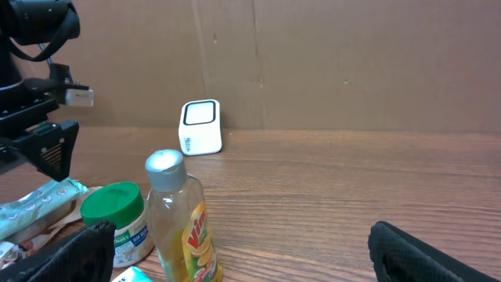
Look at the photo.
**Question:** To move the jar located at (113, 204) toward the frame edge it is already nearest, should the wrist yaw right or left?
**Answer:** Right.

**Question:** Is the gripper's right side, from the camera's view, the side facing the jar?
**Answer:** No.

